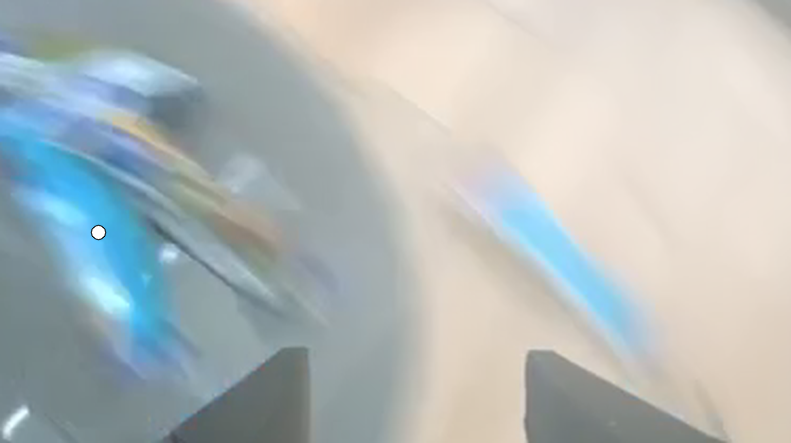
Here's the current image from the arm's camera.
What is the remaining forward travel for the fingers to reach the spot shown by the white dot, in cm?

16.9 centimeters

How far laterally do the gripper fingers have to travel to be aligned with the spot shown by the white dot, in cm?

11.6 centimeters to the left

